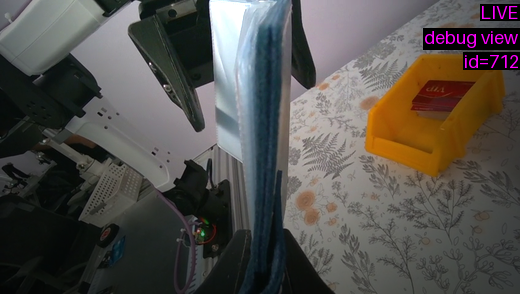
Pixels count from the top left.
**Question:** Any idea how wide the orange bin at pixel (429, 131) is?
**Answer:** 14 cm

